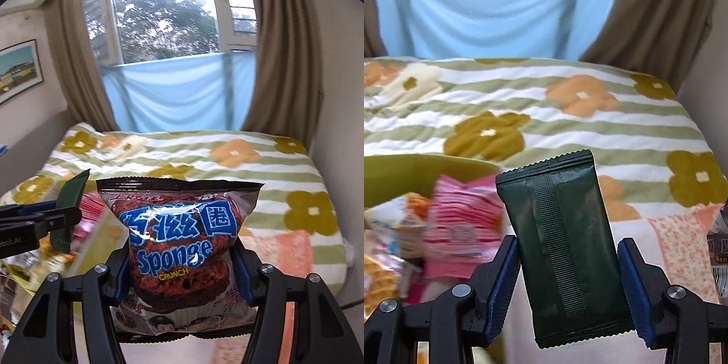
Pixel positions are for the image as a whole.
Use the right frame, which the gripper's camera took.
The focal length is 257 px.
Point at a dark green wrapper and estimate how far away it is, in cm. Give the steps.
Location: (566, 248)
Endpoints: (520, 262), (612, 239)
Apparent size = √((612 − 520)² + (262 − 239)²) = 95 px
Actual size ≈ 4.2 cm
Depth = focal length × actual size / apparent size = 257 × 4.2 / 95 = 11.4 cm
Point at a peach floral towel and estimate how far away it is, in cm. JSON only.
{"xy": [678, 240], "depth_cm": 46.3}
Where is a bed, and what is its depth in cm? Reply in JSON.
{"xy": [570, 119], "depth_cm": 94.6}
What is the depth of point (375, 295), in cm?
21.6
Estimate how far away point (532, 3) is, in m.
1.147
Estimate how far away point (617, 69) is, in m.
1.296
